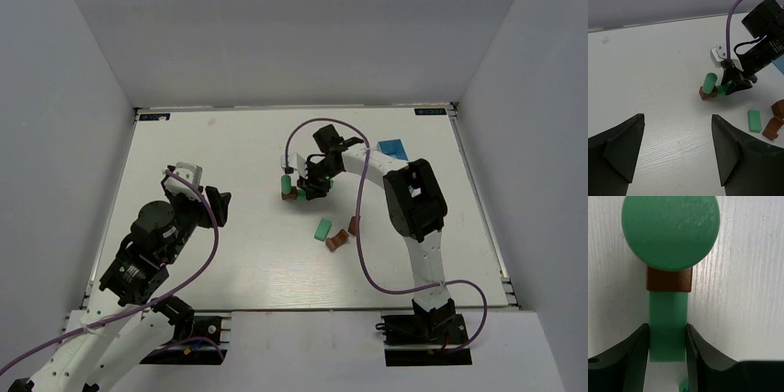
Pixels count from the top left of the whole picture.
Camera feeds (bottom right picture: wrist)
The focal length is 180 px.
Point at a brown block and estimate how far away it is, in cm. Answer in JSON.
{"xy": [669, 279], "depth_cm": 11.4}
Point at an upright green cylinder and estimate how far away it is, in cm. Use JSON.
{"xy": [670, 230], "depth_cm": 5.1}
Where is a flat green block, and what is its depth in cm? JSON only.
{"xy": [667, 310], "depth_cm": 13.3}
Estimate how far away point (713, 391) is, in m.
0.06
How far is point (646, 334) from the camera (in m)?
0.13
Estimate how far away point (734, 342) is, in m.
0.16
